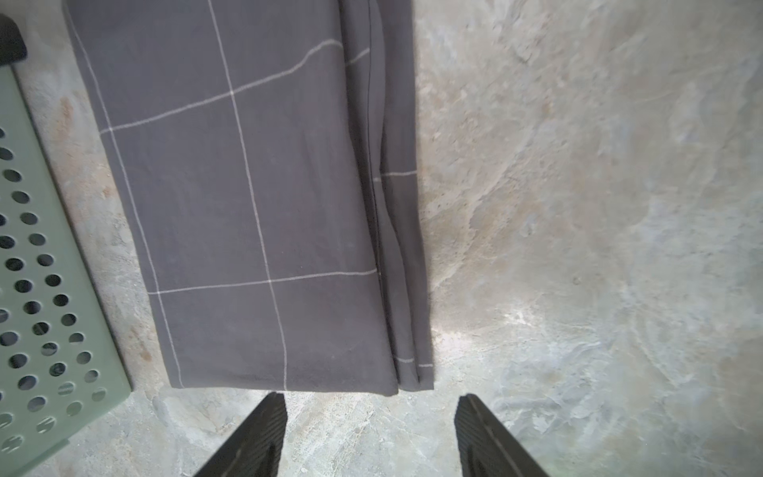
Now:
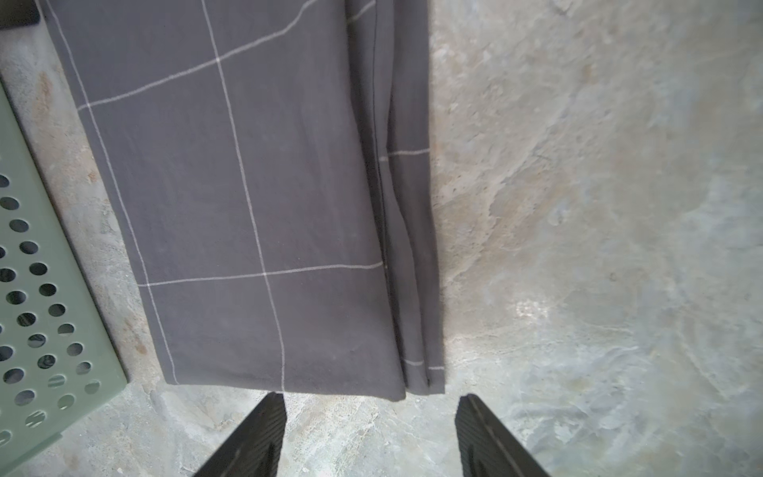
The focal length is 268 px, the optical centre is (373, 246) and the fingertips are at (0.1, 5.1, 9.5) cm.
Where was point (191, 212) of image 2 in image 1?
[202, 224]
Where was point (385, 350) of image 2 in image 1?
[379, 349]
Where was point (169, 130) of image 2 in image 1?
[184, 152]
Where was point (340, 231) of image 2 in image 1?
[339, 242]
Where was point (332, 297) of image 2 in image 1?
[331, 302]
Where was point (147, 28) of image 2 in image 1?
[169, 64]
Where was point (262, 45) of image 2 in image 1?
[272, 82]
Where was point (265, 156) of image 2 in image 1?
[272, 176]
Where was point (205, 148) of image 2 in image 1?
[218, 168]
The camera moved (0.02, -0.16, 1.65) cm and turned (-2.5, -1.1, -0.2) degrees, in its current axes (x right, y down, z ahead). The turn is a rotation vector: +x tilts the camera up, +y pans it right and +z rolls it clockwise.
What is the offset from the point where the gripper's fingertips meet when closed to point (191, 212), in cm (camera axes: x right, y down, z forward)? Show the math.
In image 1: (202, 224)
Lens distortion: small
With the camera's turn undone = (202, 224) rotated by (2.5, 1.1, 0.2) degrees = (208, 212)
Shift in x = 208 - 191 = 17 px
Pixels from centre = 208 - 373 = -165 px
Depth = (focal length * move right - pixels from centre * move ahead) / shift = (268 * 0.02 - (-165) * 1.65) / 17 = (5.36 - (-272.25)) / 17 = 277.61 / 17 = 16.3 cm
Right of the camera ≈ -11.1 cm
Down from the camera ≈ -1.9 cm
Offset = (right, down, depth) - fingertips = (-11.1, -1.9, 16.3) - (0.1, 5.1, 9.5) = (-11.2, -7.0, 6.8) cm
Would closing now pinch that exact spot? no
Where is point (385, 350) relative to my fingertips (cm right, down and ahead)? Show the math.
In image 1: (379, 349)
Lens distortion: small
With the camera's turn undone = (379, 349) rotated by (2.5, 1.1, 0.2) degrees = (384, 336)
Shift in y = 336 - 350 = -14 px
Pixels from centre = 336 - 246 = 90 px
Depth = (focal length * move down - pixels from centre * move ahead) / shift = (268 * (-0.16) - 90 * 1.65) / (-14) = (-42.88 - 148.5) / (-14) = -191.38 / (-14) = 13.7 cm
Right of the camera ≈ 0.6 cm
Down from the camera ≈ 5.0 cm
Offset = (right, down, depth) - fingertips = (0.6, 5.0, 13.7) - (0.1, 5.1, 9.5) = (0.5, -0.1, 4.2) cm
Would closing now pinch that exact spot? no
